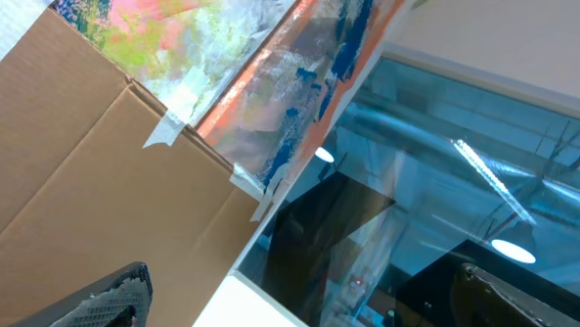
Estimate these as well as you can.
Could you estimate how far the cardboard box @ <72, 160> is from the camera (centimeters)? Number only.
44.3
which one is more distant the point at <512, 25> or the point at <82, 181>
point at <512, 25>
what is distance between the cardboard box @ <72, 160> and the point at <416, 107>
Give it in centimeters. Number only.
95.3
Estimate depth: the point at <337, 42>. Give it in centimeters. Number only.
88.3
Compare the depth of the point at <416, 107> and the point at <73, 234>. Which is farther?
point at <416, 107>
